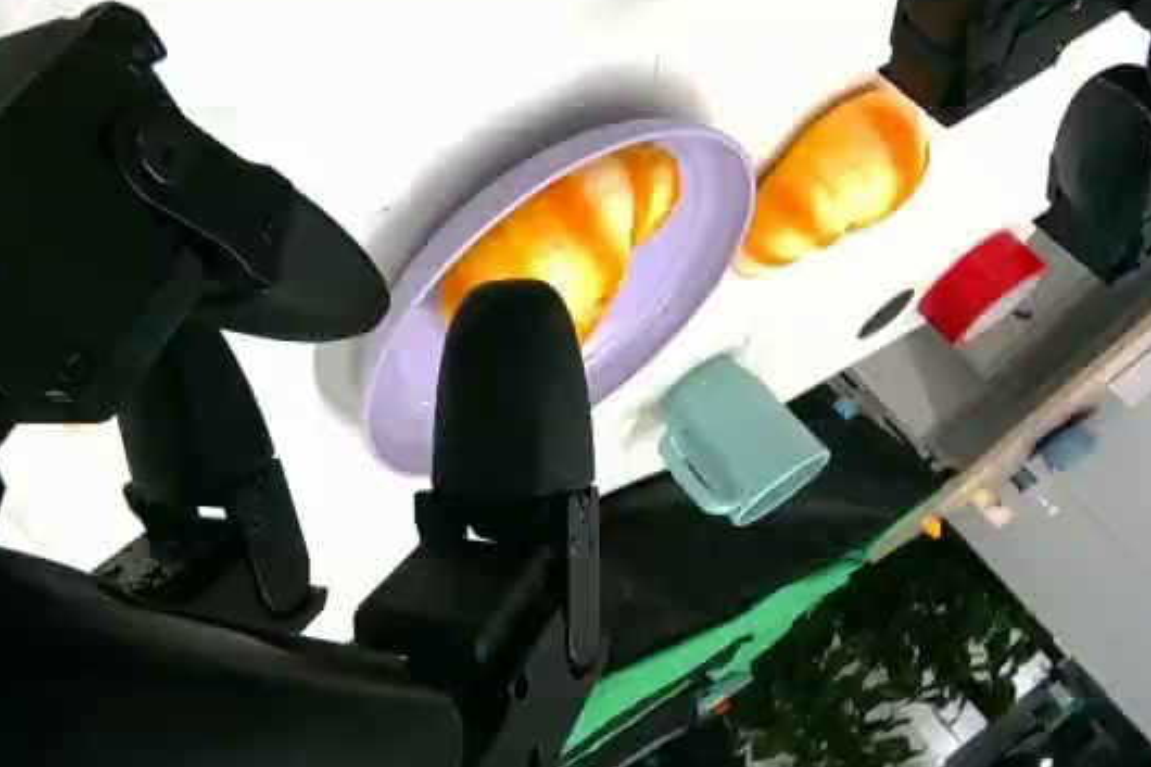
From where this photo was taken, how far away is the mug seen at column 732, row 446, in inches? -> ~21.4 inches
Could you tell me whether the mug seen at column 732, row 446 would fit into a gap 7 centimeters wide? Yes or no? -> No
